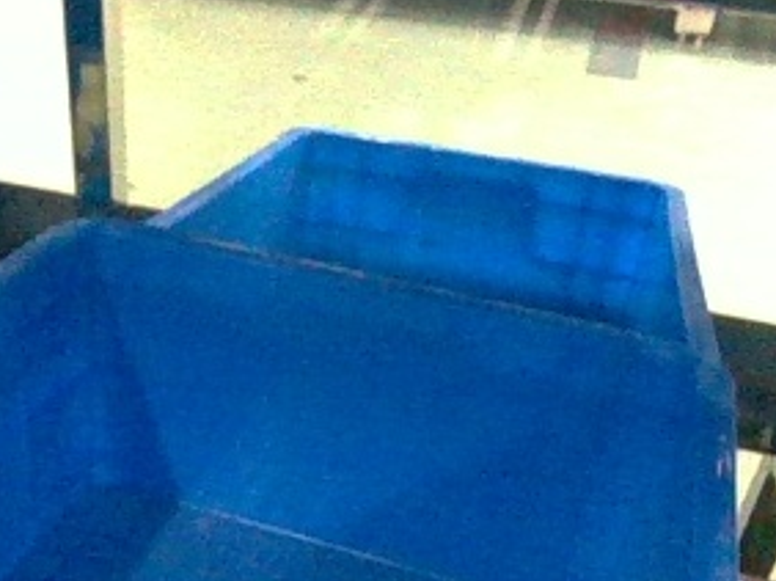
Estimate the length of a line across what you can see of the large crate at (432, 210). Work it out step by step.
True size ≈ 32.5 cm
Opposite edges: (241, 165), (696, 274)
Apparent size = sqrt((696 - 241)^2 + (274 - 165)^2) = 468 px
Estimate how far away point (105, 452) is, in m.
0.63
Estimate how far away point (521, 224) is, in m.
0.93
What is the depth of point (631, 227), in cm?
90.3
